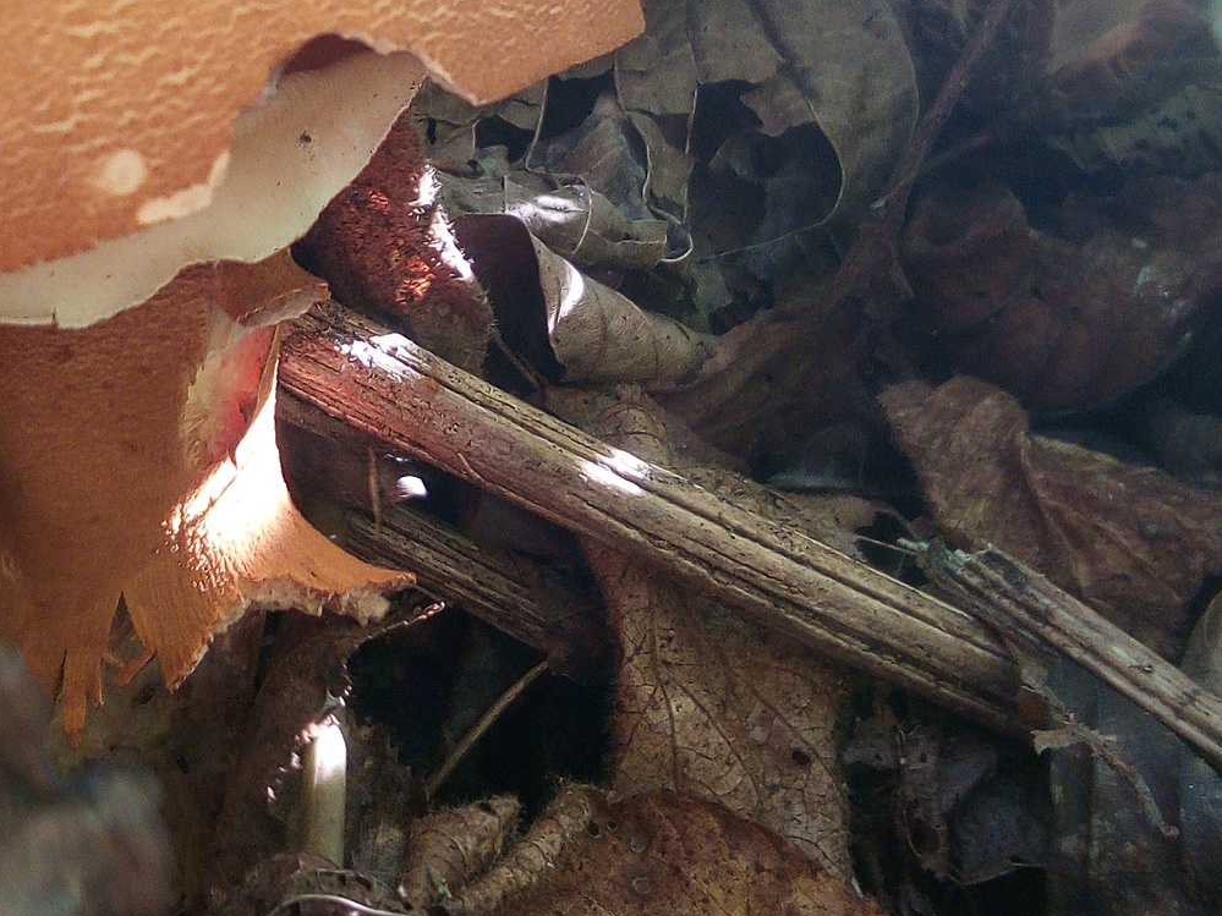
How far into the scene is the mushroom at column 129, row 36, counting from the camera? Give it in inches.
Estimated at 4.8 in.
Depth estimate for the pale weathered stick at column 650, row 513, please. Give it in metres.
0.171 m.
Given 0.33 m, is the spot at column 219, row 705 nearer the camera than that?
yes
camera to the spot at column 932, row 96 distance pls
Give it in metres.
Its depth is about 0.202 m.
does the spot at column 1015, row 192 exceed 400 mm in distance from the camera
no
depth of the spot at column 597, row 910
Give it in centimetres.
It's 16.3 cm away.
